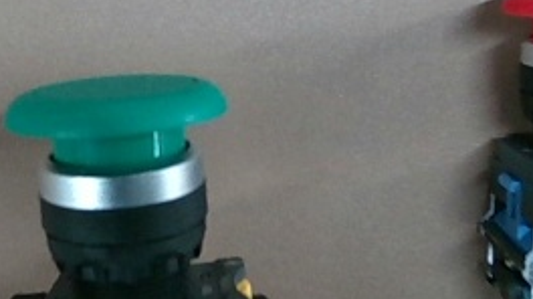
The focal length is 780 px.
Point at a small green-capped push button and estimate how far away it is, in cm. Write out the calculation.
Pixel: (112, 124)
Edges: (7, 125), (184, 125)
Apparent size = 184 − 7 = 177 px
Actual size ≈ 3.1 cm
Depth = focal length × actual size ÷ apparent size = 780 × 3.1 ÷ 177 = 13.7 cm
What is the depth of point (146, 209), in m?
0.128
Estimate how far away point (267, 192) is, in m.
0.200
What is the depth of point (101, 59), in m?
0.198
